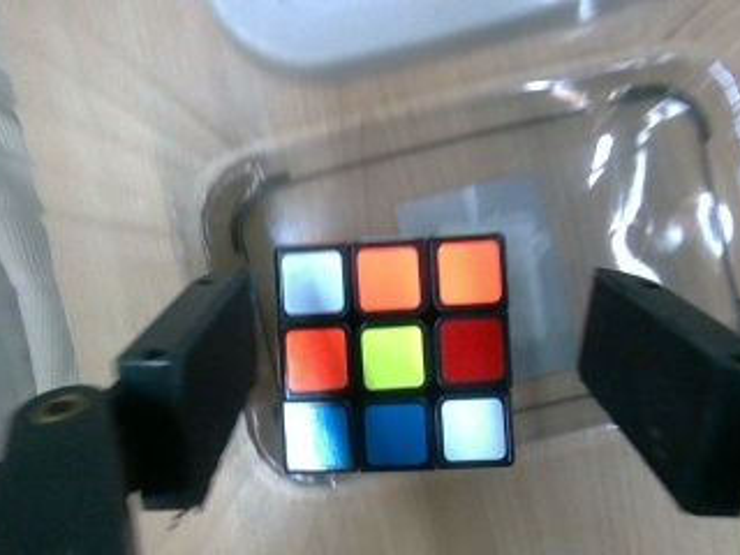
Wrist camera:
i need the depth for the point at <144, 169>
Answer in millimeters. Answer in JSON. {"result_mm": 180}
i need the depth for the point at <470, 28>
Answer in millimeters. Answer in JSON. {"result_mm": 176}
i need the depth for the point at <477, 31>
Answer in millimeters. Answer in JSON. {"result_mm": 175}
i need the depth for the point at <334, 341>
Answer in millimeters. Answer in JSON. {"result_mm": 124}
